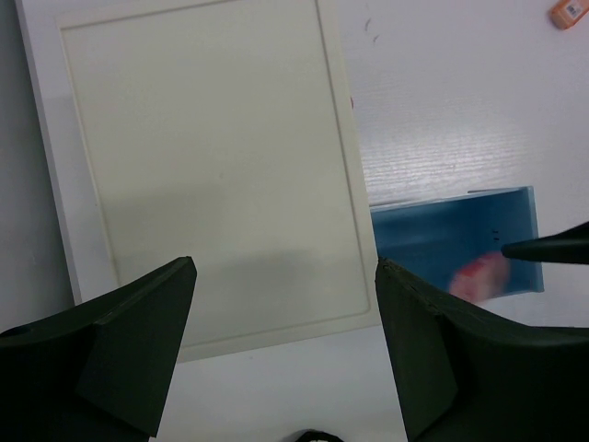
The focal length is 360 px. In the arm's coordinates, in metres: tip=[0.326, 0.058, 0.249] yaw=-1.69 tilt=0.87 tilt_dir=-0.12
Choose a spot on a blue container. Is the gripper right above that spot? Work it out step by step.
Blue container: at (433, 237)
Going straight down, the gripper lands at: (286, 250)
Offset right in the image: about 0.123 m
Offset up in the image: about 0.005 m
Image right, in the arm's axes = (cos(yaw), sin(yaw)) = (cos(-1.69), sin(-1.69)) = (-0.119, -0.993)
Image up, in the arm's axes = (-sin(yaw), cos(yaw)) = (0.993, -0.119)
Move = offset right * image right + offset up * image up = 0.123 * (-0.119, -0.993) + 0.005 * (0.993, -0.119) = (-0.010, -0.123) m
Target = tip + move = (0.326, 0.058) + (-0.010, -0.123) = (0.316, -0.065) m
Length of the move = sqrt((-0.010)^2 + (-0.123)^2) = 0.123 m
Lined up (within 0.02 m)? 0.123 >= 0.02, so no
